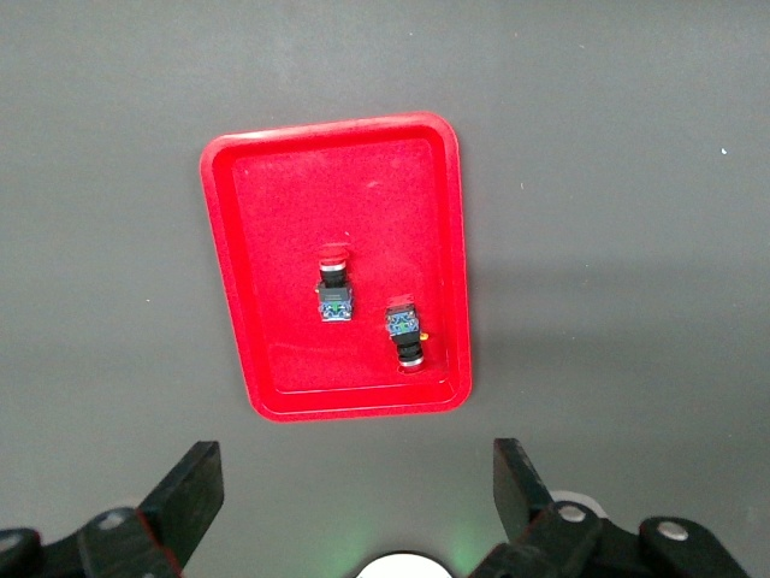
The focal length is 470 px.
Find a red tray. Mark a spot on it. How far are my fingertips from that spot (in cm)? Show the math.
Where the fingertips would meet: at (359, 470), depth ≈ 16.4 cm
Red tray: at (369, 186), depth ≈ 50.4 cm
Ahead = object depth − fingertip depth = 50.4 − 16.4 = 34.0 cm
Right of the fingertips ≈ -1.0 cm
Down from the fingertips ≈ -17.9 cm
Total distance = √(ahead² + right² + down²) = √(34.0² + (-1.0)² + (-17.9)²) = 38.4 cm
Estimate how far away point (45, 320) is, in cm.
57.0
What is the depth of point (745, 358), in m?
0.545
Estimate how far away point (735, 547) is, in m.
0.628
